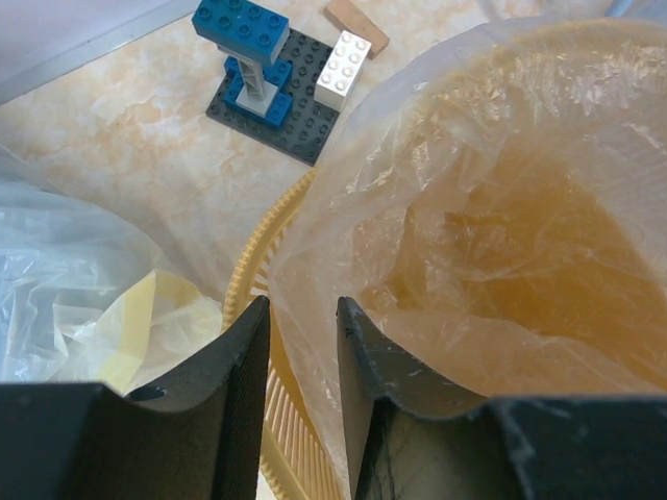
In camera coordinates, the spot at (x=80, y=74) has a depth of 465 millimetres.
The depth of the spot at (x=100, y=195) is 454 millimetres.
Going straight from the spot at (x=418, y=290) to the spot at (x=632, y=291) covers 127 millimetres.
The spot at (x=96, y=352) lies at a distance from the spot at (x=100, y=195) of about 225 millimetres.
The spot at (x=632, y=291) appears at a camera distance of 271 millimetres.
